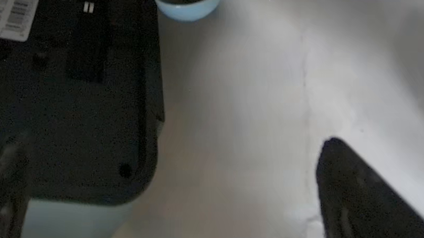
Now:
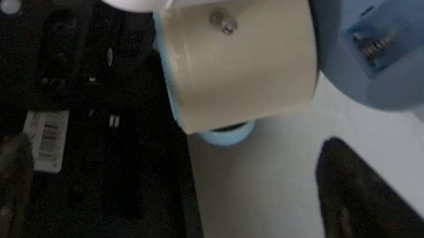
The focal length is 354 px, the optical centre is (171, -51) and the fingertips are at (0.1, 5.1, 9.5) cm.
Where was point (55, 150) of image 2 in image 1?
[23, 23]
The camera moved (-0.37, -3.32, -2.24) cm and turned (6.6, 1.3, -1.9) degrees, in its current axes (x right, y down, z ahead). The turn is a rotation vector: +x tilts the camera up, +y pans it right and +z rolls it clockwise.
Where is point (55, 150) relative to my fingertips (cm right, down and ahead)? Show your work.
In image 1: (23, 23)
Lens distortion: small, but non-square pixels can throw off triangulation
Depth ≈ 14.1 cm
Right of the camera ≈ -4.6 cm
Down from the camera ≈ 7.5 cm
Offset = (right, down, depth) − fingertips = (-4.6, 7.5, 14.1) − (0.1, 5.1, 9.5) = (-4.7, 2.4, 4.6) cm
Between the fingers? no
